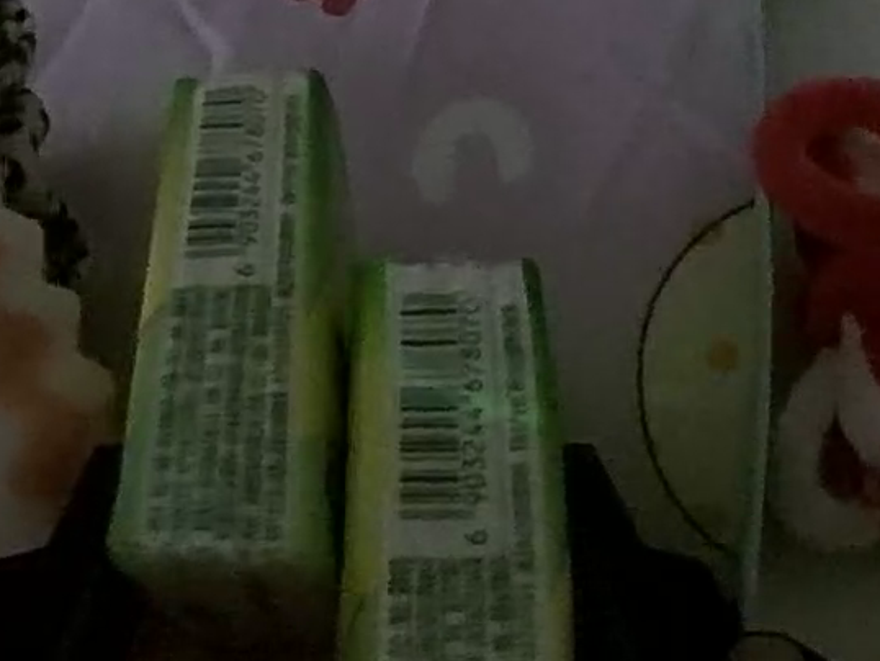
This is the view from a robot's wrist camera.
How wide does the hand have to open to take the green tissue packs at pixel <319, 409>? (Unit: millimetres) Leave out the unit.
22
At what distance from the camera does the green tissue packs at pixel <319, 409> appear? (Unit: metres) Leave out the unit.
0.103
